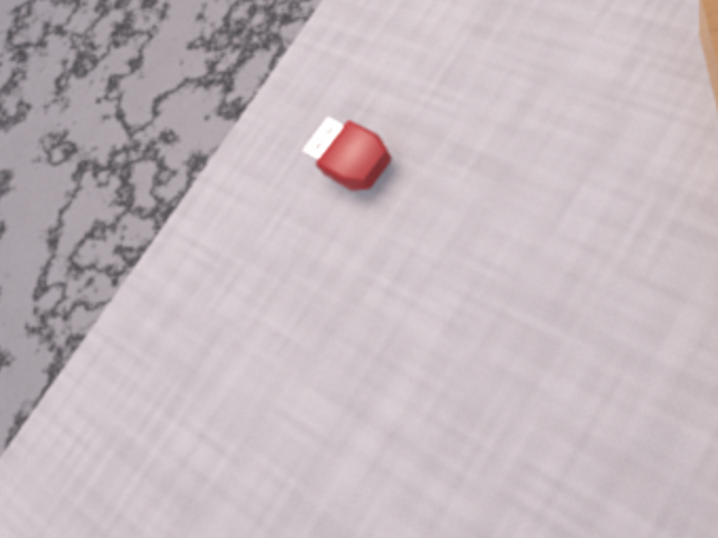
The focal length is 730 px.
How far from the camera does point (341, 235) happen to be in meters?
0.241

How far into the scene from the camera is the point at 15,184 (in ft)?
4.776

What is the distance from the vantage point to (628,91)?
0.714 feet

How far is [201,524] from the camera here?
22.0 cm

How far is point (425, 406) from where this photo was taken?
0.205 m

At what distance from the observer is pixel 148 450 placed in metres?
0.239

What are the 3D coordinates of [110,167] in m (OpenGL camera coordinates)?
(-0.426, 0.175, -1.370)

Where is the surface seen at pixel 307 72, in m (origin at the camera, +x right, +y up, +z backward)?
(-0.018, 0.071, -0.276)

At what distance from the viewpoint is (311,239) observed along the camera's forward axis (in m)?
0.245

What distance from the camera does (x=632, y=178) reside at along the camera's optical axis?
206 millimetres

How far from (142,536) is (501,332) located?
12.4 cm
